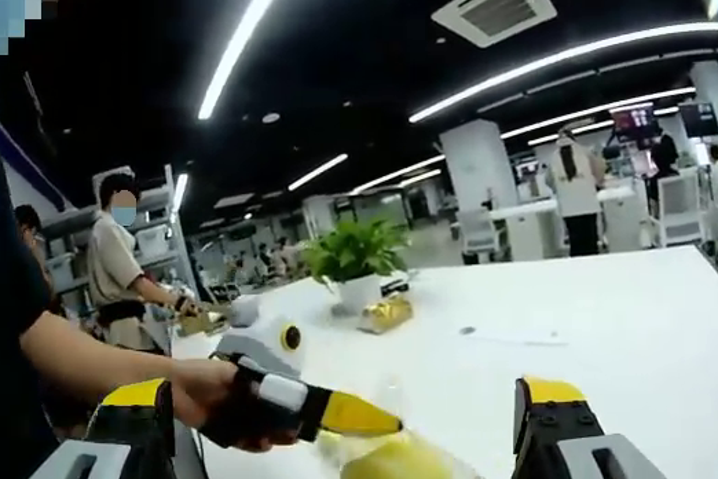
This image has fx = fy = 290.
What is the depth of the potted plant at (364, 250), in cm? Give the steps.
Real size ≈ 26.7 cm
Endpoints: (335, 282), (389, 224)
Size in the image = √((389 - 335)² + (282 - 224)²) = 79 px
Depth = focal length · real size / size in the image = 290 · 26.7 / 79 = 98.0 cm
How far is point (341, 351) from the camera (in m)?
0.718
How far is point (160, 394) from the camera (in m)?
0.086
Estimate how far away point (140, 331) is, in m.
1.058
